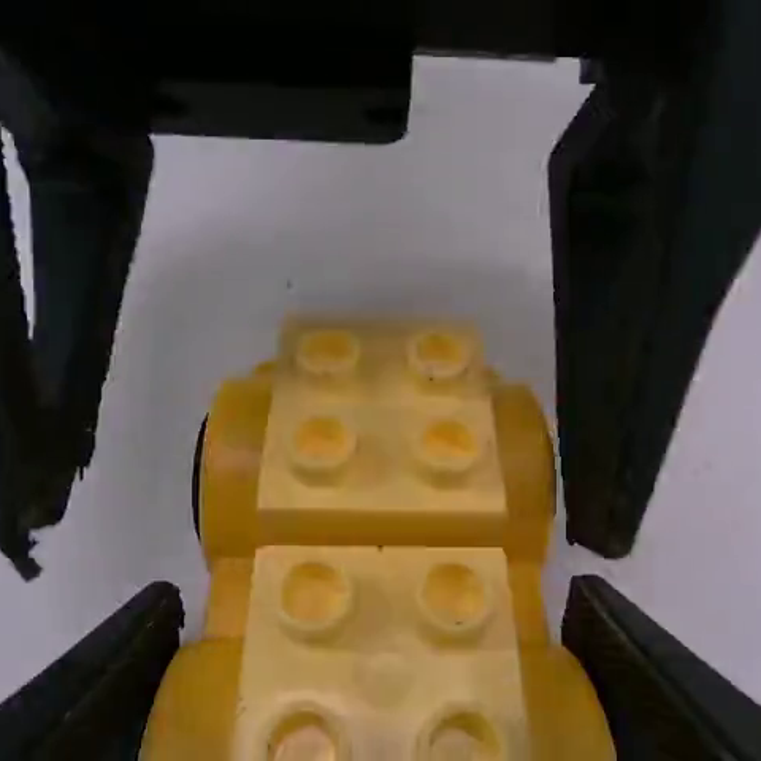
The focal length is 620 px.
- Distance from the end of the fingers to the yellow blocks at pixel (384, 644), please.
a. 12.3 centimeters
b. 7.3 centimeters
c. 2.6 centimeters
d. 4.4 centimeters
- c
